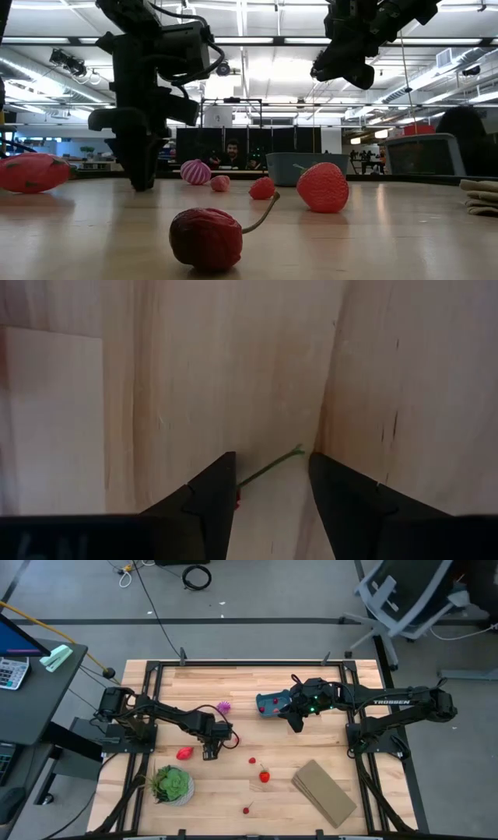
The thin green cherry stem at 273,463 sits 11.3 cm from the camera.
